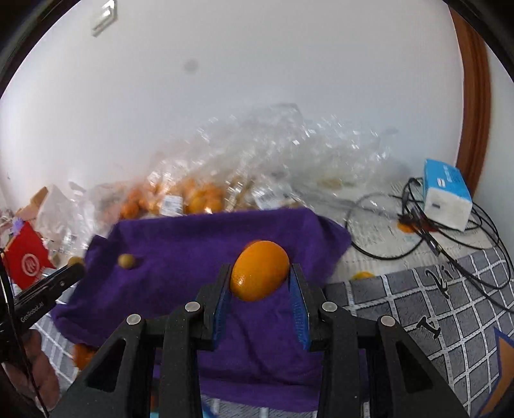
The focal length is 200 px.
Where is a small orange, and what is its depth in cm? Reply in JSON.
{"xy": [261, 267], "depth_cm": 10.4}
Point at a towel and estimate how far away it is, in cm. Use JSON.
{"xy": [259, 365], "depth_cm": 13.6}
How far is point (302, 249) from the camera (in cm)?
21.9
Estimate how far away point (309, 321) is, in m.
0.069
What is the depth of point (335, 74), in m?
0.253
